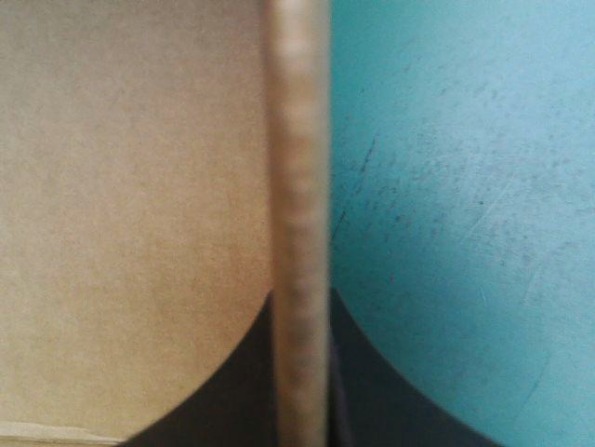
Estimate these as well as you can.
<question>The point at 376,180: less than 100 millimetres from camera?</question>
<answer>Nope</answer>
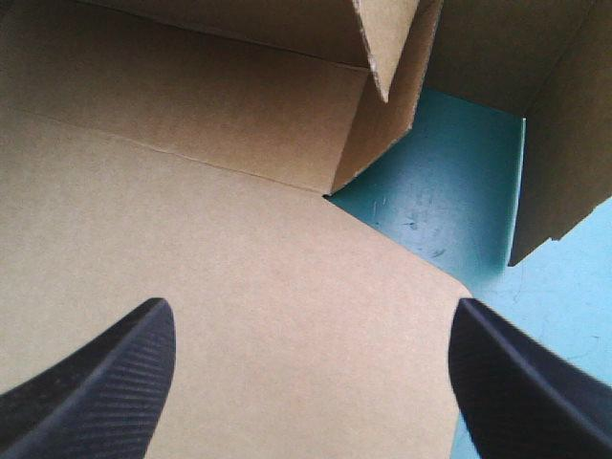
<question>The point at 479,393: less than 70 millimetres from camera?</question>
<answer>Nope</answer>
